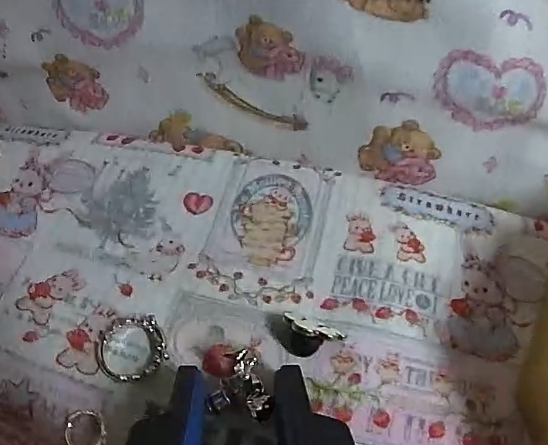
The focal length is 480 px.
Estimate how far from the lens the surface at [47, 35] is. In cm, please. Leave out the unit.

15.6

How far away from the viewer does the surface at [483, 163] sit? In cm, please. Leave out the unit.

15.8

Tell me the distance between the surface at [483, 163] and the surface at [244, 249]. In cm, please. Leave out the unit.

9.1

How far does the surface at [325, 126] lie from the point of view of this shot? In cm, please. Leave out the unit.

16.5

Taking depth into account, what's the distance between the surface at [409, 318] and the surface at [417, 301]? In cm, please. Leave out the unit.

0.7

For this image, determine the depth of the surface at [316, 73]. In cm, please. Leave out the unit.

14.8

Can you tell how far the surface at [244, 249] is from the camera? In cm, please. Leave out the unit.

15.7

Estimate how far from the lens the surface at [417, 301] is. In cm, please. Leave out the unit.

14.4

